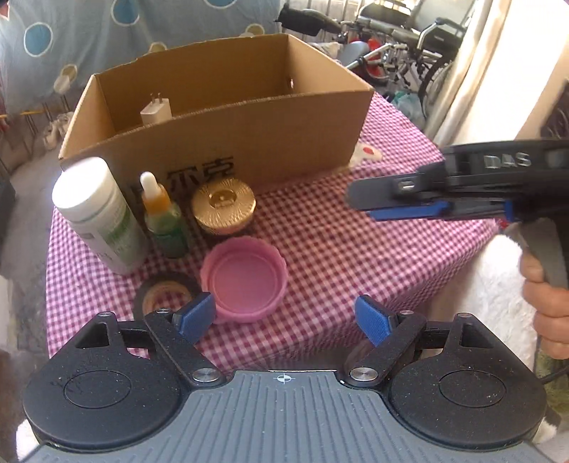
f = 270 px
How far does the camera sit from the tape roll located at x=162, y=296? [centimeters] about 20.0 centimeters
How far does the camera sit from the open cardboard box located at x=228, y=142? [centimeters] about 21.6 centimeters
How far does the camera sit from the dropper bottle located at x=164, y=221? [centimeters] about 18.8 centimeters
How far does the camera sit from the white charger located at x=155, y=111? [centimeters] about 28.5 centimeters
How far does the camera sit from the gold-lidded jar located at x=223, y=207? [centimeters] about 21.4 centimeters
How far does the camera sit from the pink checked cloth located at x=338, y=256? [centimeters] about 24.5 centimeters
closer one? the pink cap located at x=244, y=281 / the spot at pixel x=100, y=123 the pink cap located at x=244, y=281
